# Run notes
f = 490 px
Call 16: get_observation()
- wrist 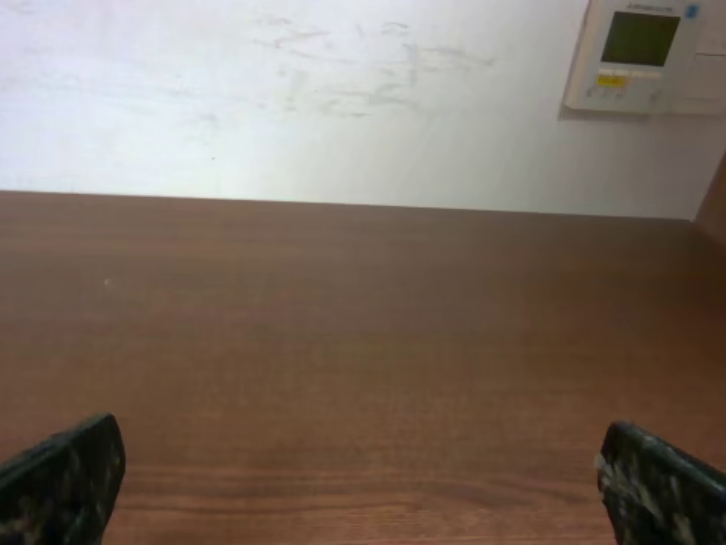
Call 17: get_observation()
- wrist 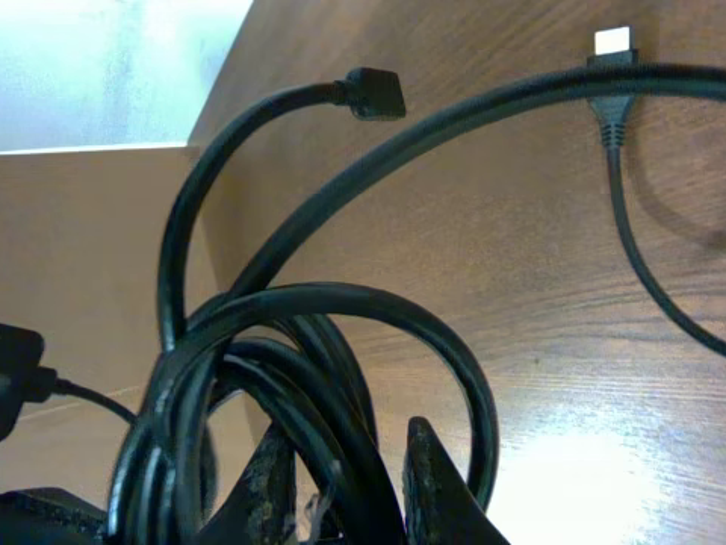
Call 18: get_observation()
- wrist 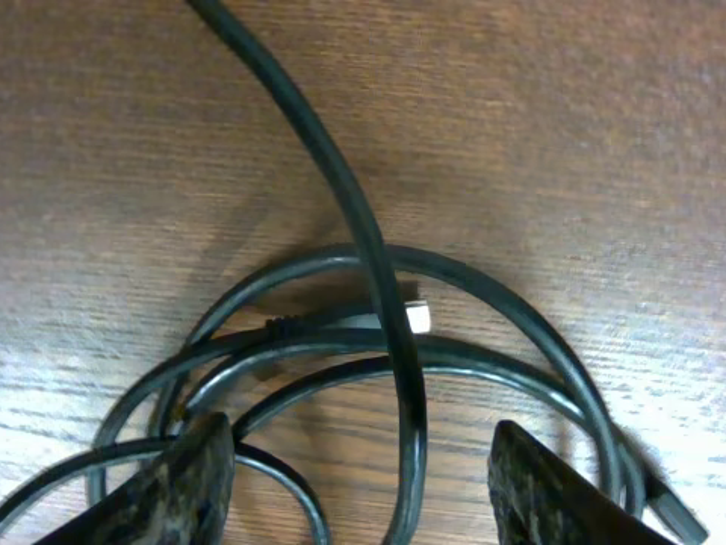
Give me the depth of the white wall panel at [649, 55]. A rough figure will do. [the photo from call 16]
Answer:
Approximately 55 cm.
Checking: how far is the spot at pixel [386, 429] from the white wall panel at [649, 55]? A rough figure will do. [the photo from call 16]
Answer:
Approximately 52 cm.
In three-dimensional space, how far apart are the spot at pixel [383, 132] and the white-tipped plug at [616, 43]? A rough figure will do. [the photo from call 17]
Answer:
Best guess: 20 cm.
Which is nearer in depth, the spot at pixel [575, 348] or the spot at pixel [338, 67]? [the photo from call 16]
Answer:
It looks like the spot at pixel [575, 348] is nearer.
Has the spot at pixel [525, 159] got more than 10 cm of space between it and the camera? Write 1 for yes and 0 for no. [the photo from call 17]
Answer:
1
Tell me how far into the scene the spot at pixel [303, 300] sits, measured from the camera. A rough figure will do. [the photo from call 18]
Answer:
Close to 15 cm.
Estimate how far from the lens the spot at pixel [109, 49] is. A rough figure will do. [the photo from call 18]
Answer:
I'd estimate 13 cm.
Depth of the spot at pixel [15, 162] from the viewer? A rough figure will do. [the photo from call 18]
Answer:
It's about 14 cm away.
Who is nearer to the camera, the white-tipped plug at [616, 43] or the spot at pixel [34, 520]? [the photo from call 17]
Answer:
The spot at pixel [34, 520] is in front.
